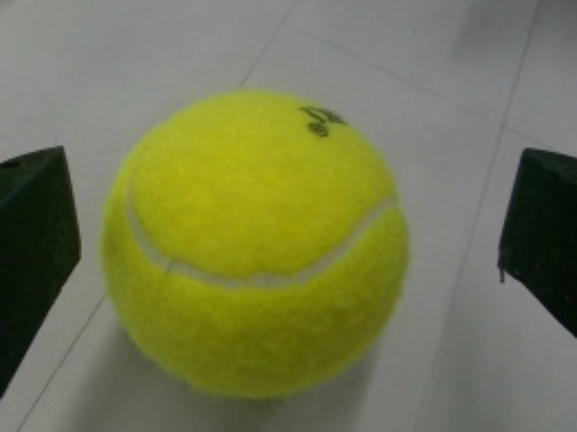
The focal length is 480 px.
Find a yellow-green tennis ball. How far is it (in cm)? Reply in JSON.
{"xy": [254, 239], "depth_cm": 7.8}
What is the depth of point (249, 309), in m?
0.079
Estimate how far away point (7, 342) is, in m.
0.071
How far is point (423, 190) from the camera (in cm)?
16.1
